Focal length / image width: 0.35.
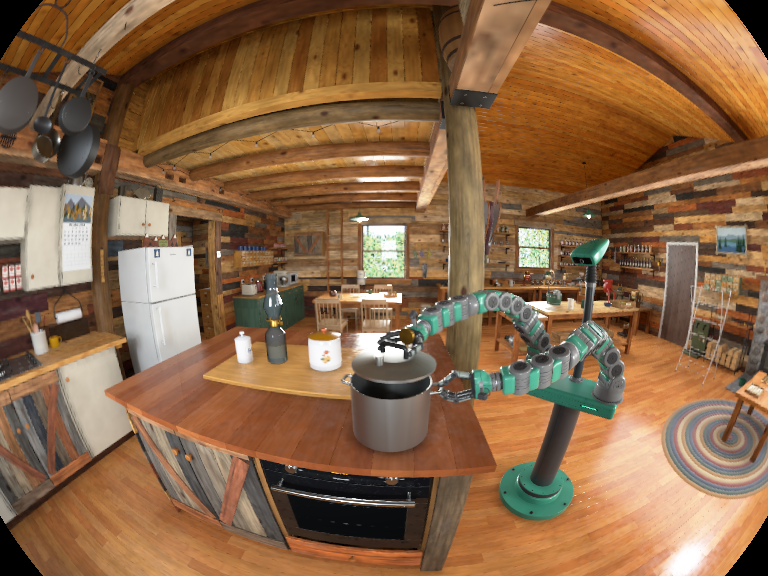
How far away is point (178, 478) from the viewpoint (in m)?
0.824

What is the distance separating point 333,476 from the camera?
28.97 inches

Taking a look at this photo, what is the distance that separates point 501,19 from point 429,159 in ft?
6.628

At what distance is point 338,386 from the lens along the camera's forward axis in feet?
3.618

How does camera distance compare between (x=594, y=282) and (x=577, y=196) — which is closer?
(x=594, y=282)

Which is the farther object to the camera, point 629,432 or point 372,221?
point 372,221

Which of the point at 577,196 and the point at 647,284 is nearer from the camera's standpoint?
the point at 577,196

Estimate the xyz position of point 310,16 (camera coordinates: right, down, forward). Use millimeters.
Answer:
(-671, -2478, 1489)

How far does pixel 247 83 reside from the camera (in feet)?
5.322

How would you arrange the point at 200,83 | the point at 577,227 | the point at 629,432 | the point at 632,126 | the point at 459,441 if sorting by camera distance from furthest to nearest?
the point at 577,227 → the point at 632,126 → the point at 200,83 → the point at 629,432 → the point at 459,441

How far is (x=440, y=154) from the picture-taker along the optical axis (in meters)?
2.335

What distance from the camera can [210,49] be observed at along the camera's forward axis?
1575mm

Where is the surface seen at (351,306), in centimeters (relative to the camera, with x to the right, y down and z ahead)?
(-54.0, 30.8, 444.6)

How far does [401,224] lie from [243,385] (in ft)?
18.126

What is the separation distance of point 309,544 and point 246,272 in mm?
4683

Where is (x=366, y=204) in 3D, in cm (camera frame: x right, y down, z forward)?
(-39.0, -186.0, 579.4)

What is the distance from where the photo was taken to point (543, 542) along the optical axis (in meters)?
0.819

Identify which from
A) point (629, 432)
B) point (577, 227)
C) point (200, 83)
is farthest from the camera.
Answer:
point (577, 227)

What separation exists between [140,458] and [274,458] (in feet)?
6.315

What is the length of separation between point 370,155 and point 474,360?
222.8 cm

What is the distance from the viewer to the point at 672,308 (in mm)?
3223

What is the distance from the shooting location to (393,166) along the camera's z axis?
3338 mm

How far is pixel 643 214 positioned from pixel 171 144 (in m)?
8.382
